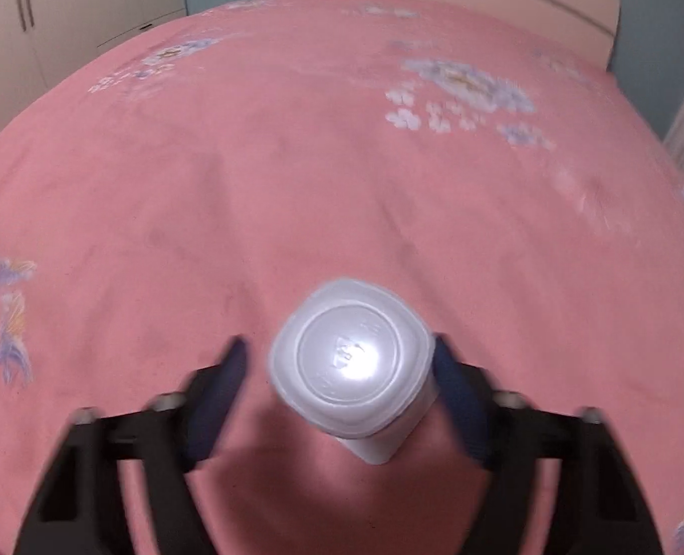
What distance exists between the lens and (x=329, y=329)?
0.295ft

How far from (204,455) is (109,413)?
0.098 meters

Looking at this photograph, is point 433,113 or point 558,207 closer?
point 558,207

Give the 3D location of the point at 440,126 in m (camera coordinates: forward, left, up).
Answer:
(0.267, -0.098, 0.148)

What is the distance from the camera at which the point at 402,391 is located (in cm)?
8.3

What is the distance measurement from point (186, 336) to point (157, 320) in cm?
2.3

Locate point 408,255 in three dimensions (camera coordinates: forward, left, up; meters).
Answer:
(0.179, -0.039, 0.013)

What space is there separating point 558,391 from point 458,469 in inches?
2.88

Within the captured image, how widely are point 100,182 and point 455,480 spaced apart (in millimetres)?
343

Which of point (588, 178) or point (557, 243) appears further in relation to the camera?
point (588, 178)

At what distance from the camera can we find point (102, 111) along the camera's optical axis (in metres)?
0.301

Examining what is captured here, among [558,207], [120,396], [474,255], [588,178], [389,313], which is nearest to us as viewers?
[389,313]

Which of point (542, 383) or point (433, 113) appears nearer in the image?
point (542, 383)

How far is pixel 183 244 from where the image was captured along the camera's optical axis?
0.178m

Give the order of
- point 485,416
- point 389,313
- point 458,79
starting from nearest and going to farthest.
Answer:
point 485,416 → point 389,313 → point 458,79

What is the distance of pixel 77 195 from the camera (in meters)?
0.198

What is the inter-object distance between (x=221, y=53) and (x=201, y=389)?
56.9 centimetres

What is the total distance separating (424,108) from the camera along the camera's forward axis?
0.288 meters

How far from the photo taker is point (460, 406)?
7.9cm

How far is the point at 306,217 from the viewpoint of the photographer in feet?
0.636

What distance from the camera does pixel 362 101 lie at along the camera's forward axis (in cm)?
28.8

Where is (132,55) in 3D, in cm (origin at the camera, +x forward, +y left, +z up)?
(49.3, 54.3, 56.7)

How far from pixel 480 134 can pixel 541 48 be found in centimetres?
104.9
